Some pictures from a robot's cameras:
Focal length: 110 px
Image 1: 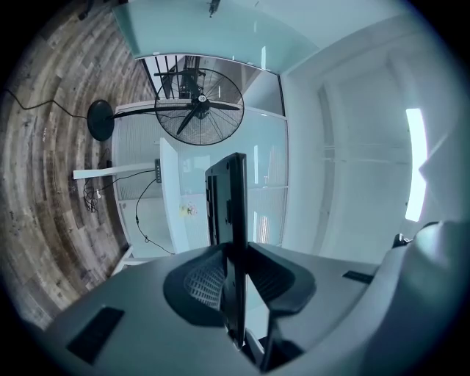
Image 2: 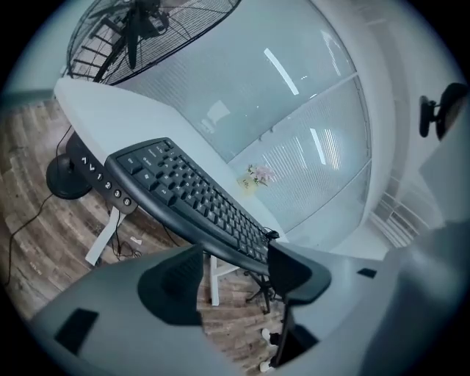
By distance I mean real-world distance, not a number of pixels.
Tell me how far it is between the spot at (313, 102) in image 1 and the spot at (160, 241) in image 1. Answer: 3.61 m.
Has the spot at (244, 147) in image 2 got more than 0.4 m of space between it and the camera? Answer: Yes.
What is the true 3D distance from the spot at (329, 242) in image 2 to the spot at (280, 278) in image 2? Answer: 2.89 m.
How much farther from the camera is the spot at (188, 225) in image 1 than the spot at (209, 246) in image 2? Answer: 1.12 m.
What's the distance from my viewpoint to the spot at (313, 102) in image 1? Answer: 1.70 m.
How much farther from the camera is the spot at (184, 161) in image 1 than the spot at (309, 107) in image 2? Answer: 0.55 m.
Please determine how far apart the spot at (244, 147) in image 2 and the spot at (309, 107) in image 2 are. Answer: 0.55 m.
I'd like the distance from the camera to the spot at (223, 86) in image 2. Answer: 0.49 m.
